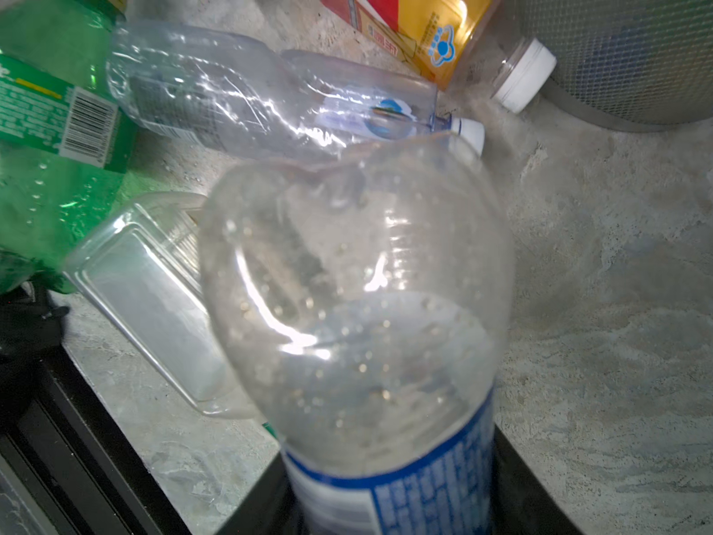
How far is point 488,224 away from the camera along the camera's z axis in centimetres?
18.3

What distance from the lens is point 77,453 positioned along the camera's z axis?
0.221 m

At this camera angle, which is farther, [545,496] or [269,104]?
[269,104]

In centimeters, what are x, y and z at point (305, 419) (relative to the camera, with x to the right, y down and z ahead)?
(-1.0, 3.0, 6.5)

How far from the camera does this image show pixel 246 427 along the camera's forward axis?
8.43 inches

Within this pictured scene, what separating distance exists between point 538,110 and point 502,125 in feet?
0.082

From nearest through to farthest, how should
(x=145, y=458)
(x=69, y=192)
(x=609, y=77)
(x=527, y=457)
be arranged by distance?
(x=609, y=77) < (x=69, y=192) < (x=527, y=457) < (x=145, y=458)

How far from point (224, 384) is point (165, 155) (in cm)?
13.6

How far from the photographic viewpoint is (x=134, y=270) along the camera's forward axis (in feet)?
0.487

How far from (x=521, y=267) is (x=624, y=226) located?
74 millimetres

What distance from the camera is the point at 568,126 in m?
0.178

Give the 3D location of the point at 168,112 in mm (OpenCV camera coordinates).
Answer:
(-95, -74, 165)

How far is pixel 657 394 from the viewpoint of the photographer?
0.190 m

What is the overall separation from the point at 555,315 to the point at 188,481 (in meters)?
0.272

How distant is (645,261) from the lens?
0.182 meters

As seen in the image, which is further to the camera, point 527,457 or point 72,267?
point 527,457

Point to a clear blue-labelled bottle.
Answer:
[362, 301]

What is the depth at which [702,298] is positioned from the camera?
0.182m
